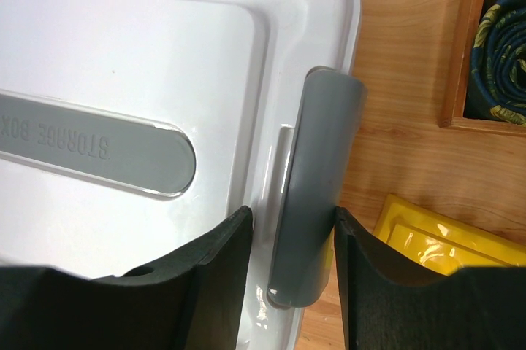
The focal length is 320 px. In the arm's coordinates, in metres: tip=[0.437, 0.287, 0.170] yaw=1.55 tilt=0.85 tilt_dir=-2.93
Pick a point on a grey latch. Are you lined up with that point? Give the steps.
Grey latch: pixel (334, 91)
Spot straight below the gripper: (292, 214)
Gap right in the image ≈ 0.022 m
Gap up in the image ≈ 0.053 m
Image right, in the arm's axes = (cos(yaw), sin(yaw)) = (cos(1.55), sin(1.55)) = (0.021, 1.000)
Image up, in the arm's axes = (-sin(yaw), cos(yaw)) = (-1.000, 0.021)
Move = gap right × image right + gap up × image up = 0.022 × (0.021, 1.000) + 0.053 × (-1.000, 0.021) = (-0.053, 0.023) m
Target = tip + move = (0.437, 0.287) + (-0.053, 0.023) = (0.384, 0.310) m
Length of the move = √((-0.053)² + 0.023²) = 0.058 m
Lined up (within 0.02 m)? 0.058 ≥ 0.02, so no
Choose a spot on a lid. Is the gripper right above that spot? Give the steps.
Lid: pixel (163, 80)
Spot straight below the gripper: (292, 214)
Gap right in the image ≈ -0.058 m
Gap up in the image ≈ 0.063 m
Image right, in the arm's axes = (cos(yaw), sin(yaw)) = (cos(1.55), sin(1.55)) = (0.021, 1.000)
Image up, in the arm's axes = (-sin(yaw), cos(yaw)) = (-1.000, 0.021)
Move = gap right × image right + gap up × image up = -0.058 × (0.021, 1.000) + 0.063 × (-1.000, 0.021) = (-0.064, -0.057) m
Target = tip + move = (0.437, 0.287) + (-0.064, -0.057) = (0.373, 0.230) m
Length of the move = √((-0.064)² + (-0.057)²) = 0.086 m
Lined up (within 0.02 m)? 0.086 ≥ 0.02, so no
